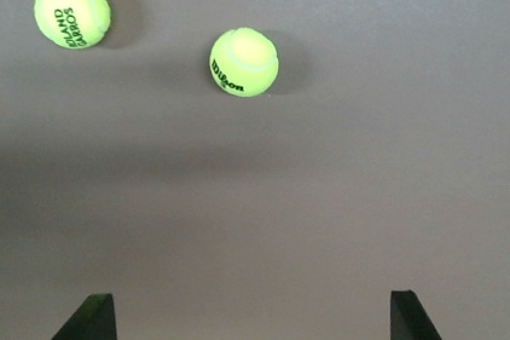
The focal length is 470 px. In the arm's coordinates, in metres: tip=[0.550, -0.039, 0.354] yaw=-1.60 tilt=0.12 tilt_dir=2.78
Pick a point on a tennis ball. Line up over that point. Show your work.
Tennis ball: pixel (70, 7)
Going straight down, the gripper lands at: (284, 109)
Offset right in the image ≈ -0.194 m
Offset up in the image ≈ 0.109 m
Image right, in the arm's axes = (cos(yaw), sin(yaw)) = (cos(-1.60), sin(-1.60)) = (-0.029, -1.000)
Image up, in the arm's axes = (-sin(yaw), cos(yaw)) = (1.000, -0.029)
Move = offset right × image right + offset up × image up = -0.194 × (-0.029, -1.000) + 0.109 × (1.000, -0.029) = (0.115, 0.191) m
Goal = tip + move = (0.550, -0.039) + (0.115, 0.191) = (0.665, 0.152) m
Length of the move = √(0.115² + 0.191²) = 0.223 m
Already lined up (within 0.02 m)? 0.223 ≥ 0.02, so no
